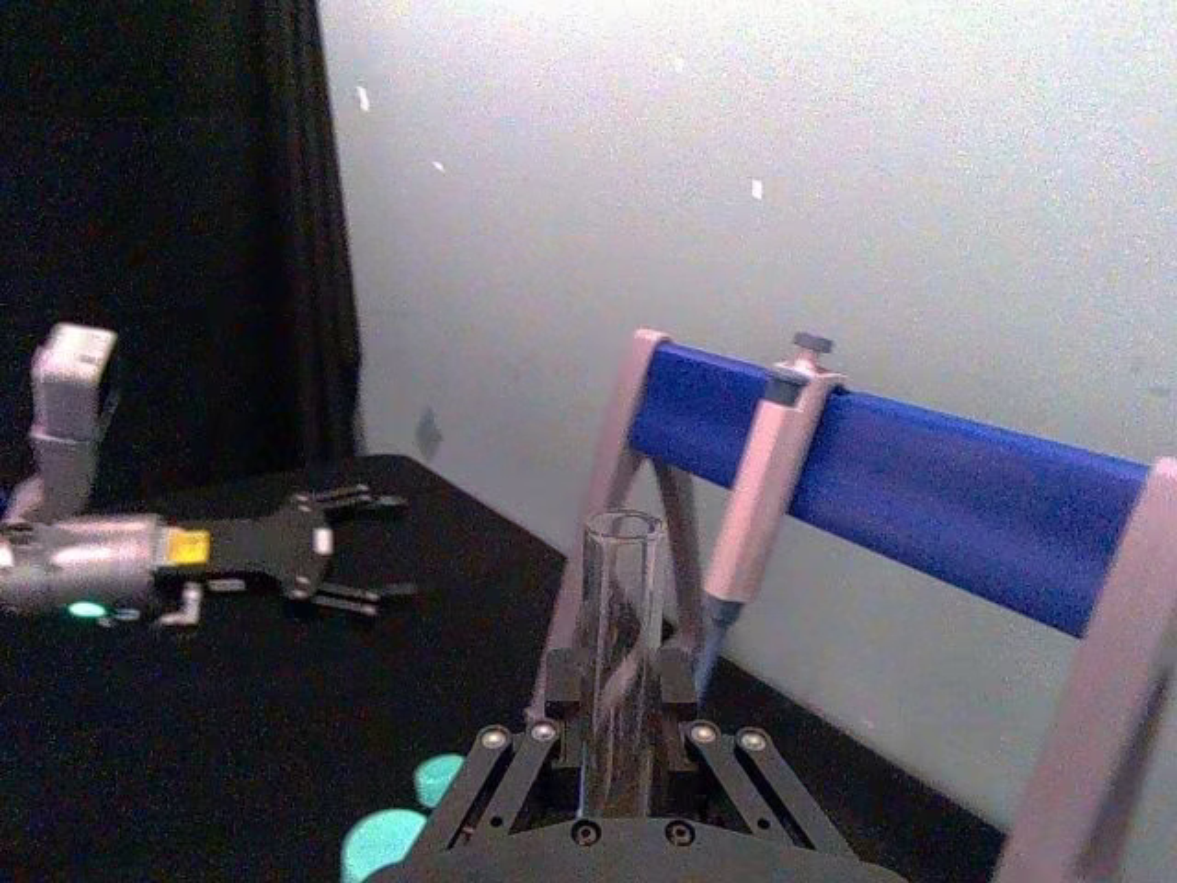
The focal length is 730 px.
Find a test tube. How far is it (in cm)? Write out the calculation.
Location: (622, 541)
Opposite edges: (582, 661), (655, 665)
Size in pixels = sqrt((655 - 582)^2 + (665 - 661)^2) = 73 px
Real size: about 1.4 cm
Distance from the camera = focal length * real size / size in pixels = 730 * 1.4 / 73 = 14.0 cm
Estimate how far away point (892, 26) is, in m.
0.409
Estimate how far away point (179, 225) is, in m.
0.907
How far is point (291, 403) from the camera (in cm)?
106.4
